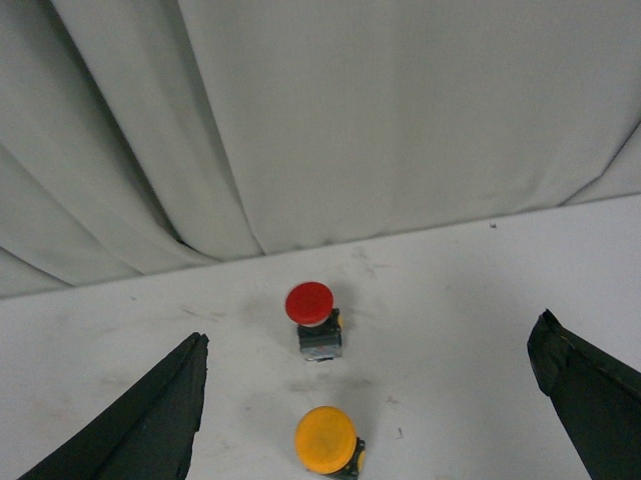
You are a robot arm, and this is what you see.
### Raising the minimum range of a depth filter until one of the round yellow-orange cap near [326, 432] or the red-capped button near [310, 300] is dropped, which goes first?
The round yellow-orange cap.

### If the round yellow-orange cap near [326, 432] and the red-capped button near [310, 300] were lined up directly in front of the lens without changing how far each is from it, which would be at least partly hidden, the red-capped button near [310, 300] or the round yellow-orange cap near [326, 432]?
The red-capped button.

